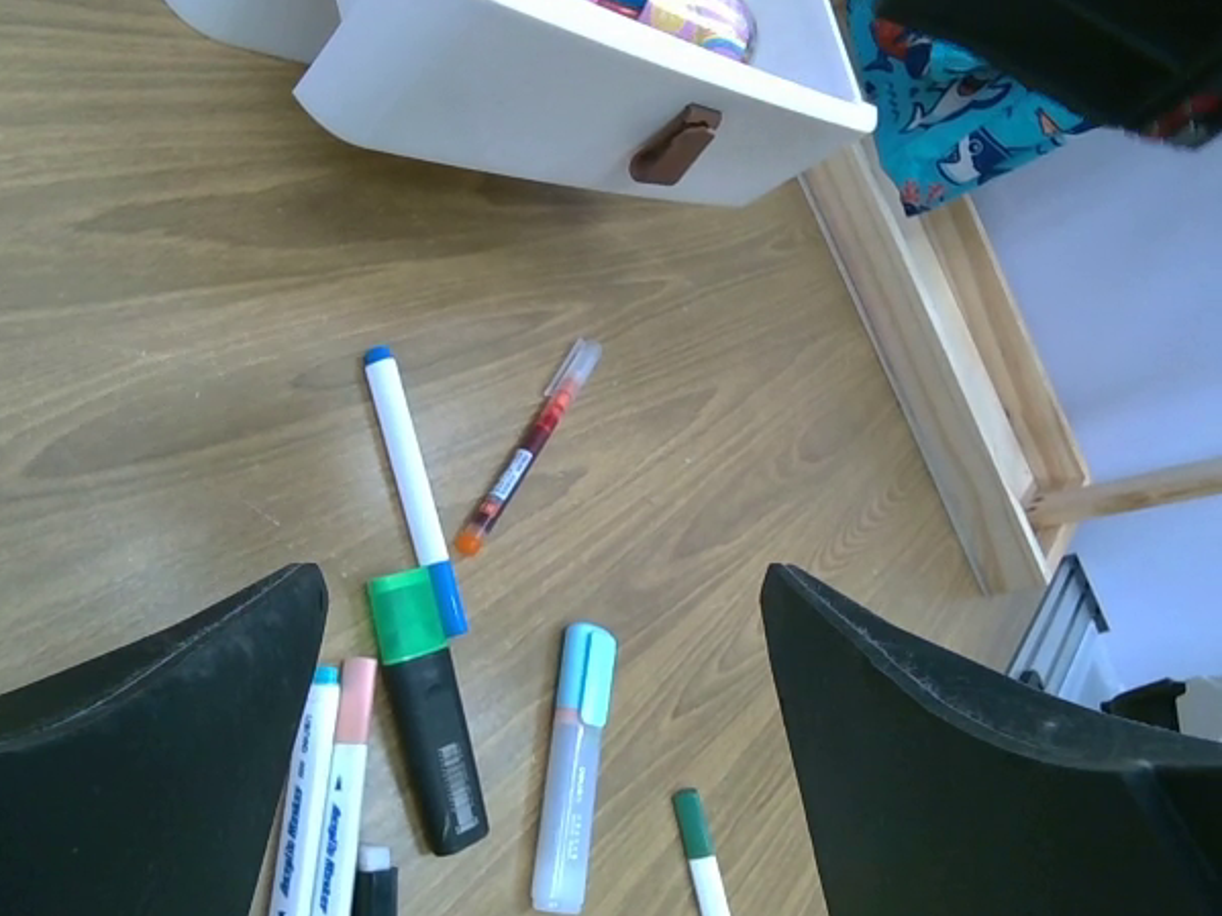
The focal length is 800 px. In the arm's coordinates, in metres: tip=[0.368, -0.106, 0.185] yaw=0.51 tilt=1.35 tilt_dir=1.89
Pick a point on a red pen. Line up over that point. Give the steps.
Red pen: pixel (580, 360)
Going straight down, the gripper lands at: (236, 689)
Gap right in the image ≈ 0.142 m
Gap up in the image ≈ 0.178 m
Image right, in the arm's axes = (cos(yaw), sin(yaw)) = (cos(0.51), sin(0.51)) = (0.873, 0.488)
Image up, in the arm's axes = (-sin(yaw), cos(yaw)) = (-0.488, 0.873)
Move = gap right * image right + gap up * image up = 0.142 * (0.873, 0.488) + 0.178 * (-0.488, 0.873) = (0.037, 0.225) m
Target = tip + move = (0.368, -0.106) + (0.037, 0.225) = (0.405, 0.119) m
Distance to move = sqrt(0.037^2 + 0.225^2) = 0.228 m
Lined up to begin with (within 0.02 m)? 0.228 >= 0.02, so no
